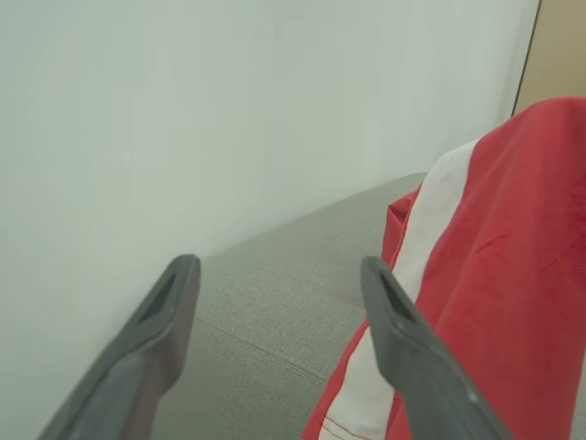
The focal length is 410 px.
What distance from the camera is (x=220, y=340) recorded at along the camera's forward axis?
17.14 inches

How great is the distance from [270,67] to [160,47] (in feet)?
0.719

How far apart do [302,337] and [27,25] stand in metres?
0.408

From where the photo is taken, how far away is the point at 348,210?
2.624ft

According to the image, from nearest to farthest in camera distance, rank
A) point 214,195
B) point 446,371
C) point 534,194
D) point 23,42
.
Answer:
point 446,371 < point 534,194 < point 23,42 < point 214,195

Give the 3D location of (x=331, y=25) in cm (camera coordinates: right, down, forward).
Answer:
(7.3, -36.1, 78.6)

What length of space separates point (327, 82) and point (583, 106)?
0.693 m

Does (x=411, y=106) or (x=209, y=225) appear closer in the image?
(x=209, y=225)

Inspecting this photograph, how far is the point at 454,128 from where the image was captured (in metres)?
1.639

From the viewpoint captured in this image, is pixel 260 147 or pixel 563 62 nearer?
pixel 260 147

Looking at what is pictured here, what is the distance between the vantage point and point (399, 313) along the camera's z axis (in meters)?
0.101

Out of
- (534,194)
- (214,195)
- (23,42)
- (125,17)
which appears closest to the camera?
(534,194)

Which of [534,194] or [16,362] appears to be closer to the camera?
[534,194]

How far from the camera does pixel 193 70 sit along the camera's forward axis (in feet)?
1.828

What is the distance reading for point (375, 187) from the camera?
42.01 inches

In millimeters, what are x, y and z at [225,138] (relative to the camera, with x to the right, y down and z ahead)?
(-104, -125, 640)

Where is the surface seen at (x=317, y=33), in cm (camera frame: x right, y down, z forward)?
(4.5, -33.4, 75.9)

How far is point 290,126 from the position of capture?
2.522ft

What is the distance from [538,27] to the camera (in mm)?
2285

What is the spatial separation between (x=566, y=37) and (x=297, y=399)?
8.652 ft

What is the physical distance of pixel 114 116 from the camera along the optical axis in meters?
0.482

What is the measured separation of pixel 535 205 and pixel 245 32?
0.547m

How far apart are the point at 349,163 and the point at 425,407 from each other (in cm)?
94.3
